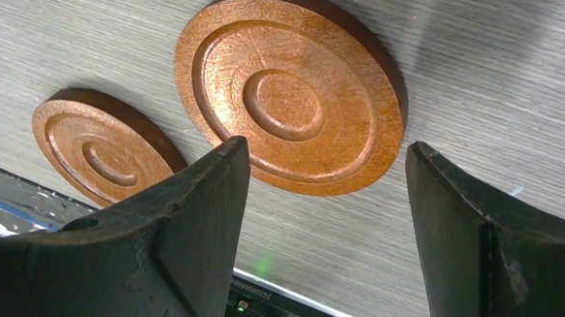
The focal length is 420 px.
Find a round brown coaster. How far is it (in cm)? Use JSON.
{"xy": [289, 79], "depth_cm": 18.3}
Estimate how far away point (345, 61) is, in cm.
16.4
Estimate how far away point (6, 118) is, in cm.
29.4
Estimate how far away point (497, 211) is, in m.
0.082
